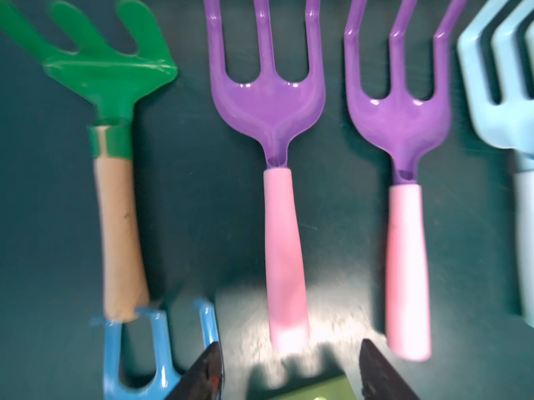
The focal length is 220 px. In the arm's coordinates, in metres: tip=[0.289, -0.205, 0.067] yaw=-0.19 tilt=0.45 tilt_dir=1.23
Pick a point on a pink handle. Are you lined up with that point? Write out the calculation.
Pink handle: at (286, 263)
Going straight down, the gripper lands at: (287, 297)
Offset right in the image ≈ -0.001 m
Offset up in the image ≈ 0.019 m
Image right, in the arm's axes = (cos(yaw), sin(yaw)) = (cos(-0.19), sin(-0.19)) = (0.982, -0.189)
Image up, in the arm's axes = (-sin(yaw), cos(yaw)) = (0.189, 0.982)
Move = offset right * image right + offset up * image up = -0.001 * (0.982, -0.189) + 0.019 * (0.189, 0.982) = (0.003, 0.019) m
Goal = tip + move = (0.289, -0.205) + (0.003, 0.019) = (0.292, -0.186) m
Distance to move = sqrt(0.003^2 + 0.019^2) = 0.019 m
Lined up (within 0.02 m)? 0.019 < 0.02, so yes
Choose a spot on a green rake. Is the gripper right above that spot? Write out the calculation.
Green rake: at (112, 79)
Going straight down, the gripper lands at: (287, 297)
Offset right in the image ≈ -0.100 m
Offset up in the image ≈ 0.119 m
Image right, in the arm's axes = (cos(yaw), sin(yaw)) = (cos(-0.19), sin(-0.19)) = (0.982, -0.189)
Image up, in the arm's axes = (-sin(yaw), cos(yaw)) = (0.189, 0.982)
Move = offset right * image right + offset up * image up = -0.100 * (0.982, -0.189) + 0.119 * (0.189, 0.982) = (-0.076, 0.136) m
Goal = tip + move = (0.289, -0.205) + (-0.076, 0.136) = (0.213, -0.069) m
Distance to move = sqrt((-0.076)^2 + 0.136^2) = 0.156 m
Lined up (within 0.02 m)? 0.156 >= 0.02, so no
